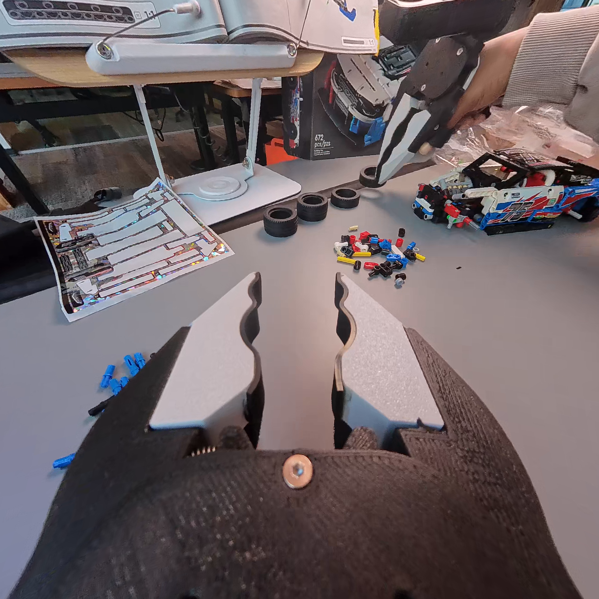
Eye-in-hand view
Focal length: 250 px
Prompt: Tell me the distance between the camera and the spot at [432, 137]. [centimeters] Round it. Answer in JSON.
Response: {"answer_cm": 31}

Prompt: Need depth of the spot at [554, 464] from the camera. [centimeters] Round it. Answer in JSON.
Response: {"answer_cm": 15}

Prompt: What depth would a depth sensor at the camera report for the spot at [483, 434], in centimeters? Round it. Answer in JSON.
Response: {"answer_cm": 6}

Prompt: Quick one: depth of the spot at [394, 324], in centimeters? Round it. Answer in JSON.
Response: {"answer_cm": 10}

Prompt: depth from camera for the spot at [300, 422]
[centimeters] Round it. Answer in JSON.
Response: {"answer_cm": 17}

